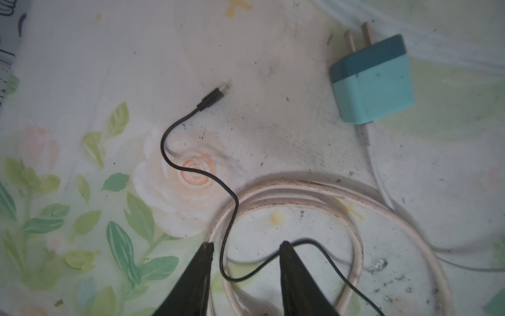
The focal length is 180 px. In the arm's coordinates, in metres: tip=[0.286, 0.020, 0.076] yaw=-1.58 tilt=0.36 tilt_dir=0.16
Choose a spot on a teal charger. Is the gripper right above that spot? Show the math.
Teal charger: pixel (370, 78)
Spot straight below the gripper: (249, 206)
Gap right in the image ≈ 0.080 m
Gap up in the image ≈ 0.093 m
Image right, in the arm's axes = (cos(yaw), sin(yaw)) = (cos(-1.58), sin(-1.58)) = (-0.009, -1.000)
Image up, in the arm's axes = (-sin(yaw), cos(yaw)) = (1.000, -0.009)
Move = gap right × image right + gap up × image up = 0.080 × (-0.009, -1.000) + 0.093 × (1.000, -0.009) = (0.092, -0.081) m
Goal = tip + move = (0.286, 0.020) + (0.092, -0.081) = (0.378, -0.061) m
Distance to move = √(0.092² + (-0.081)²) = 0.123 m
Lined up (within 0.02 m)? 0.123 ≥ 0.02, so no
